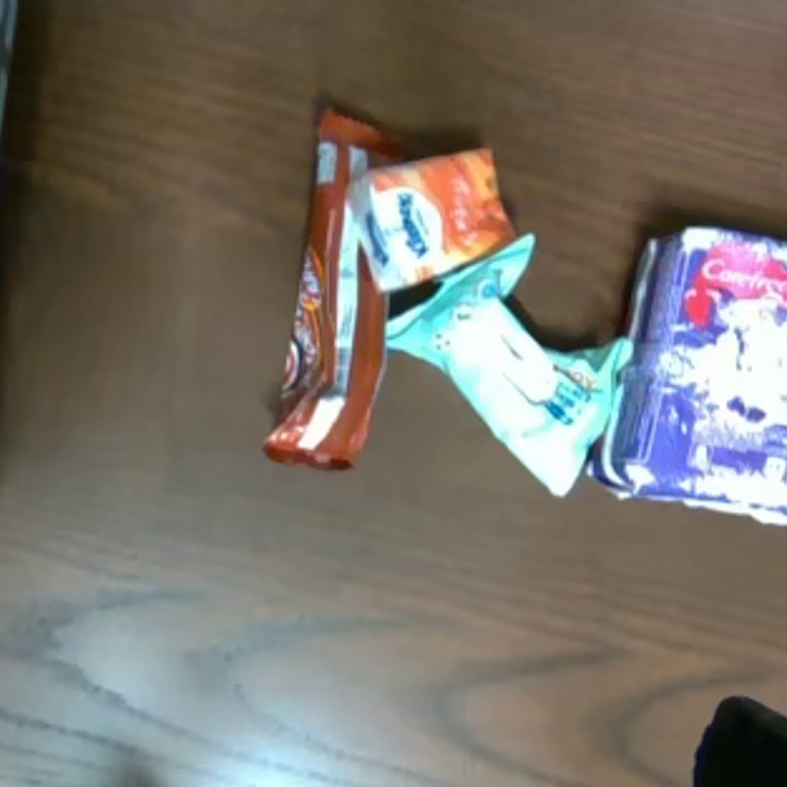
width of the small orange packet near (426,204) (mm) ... 51
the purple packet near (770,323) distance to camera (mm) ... 363
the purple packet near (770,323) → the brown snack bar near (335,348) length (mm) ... 195
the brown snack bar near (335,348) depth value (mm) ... 380
